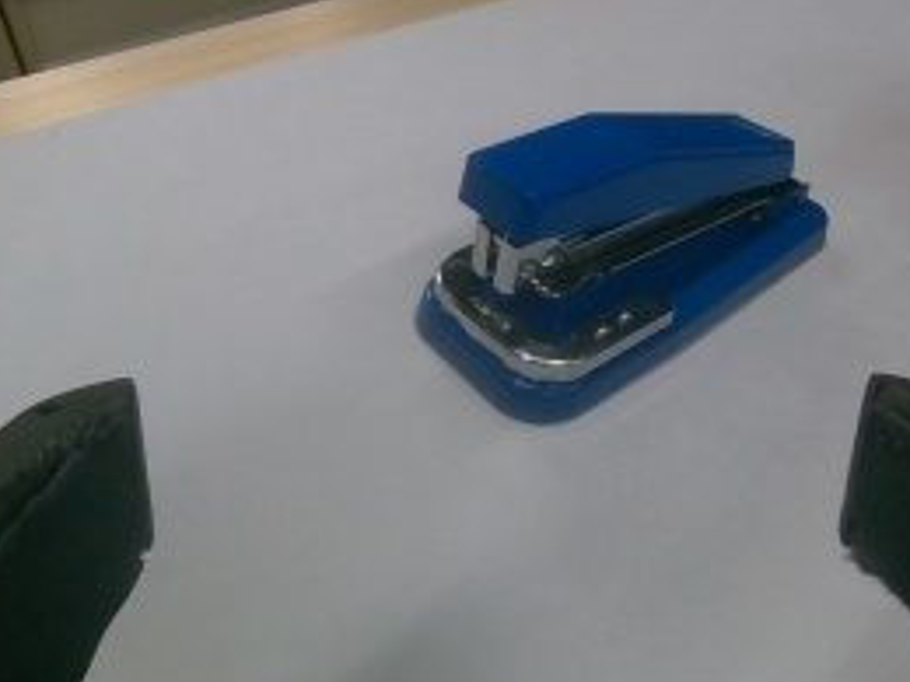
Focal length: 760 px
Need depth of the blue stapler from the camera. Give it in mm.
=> 208 mm.
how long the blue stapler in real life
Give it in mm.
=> 115 mm.
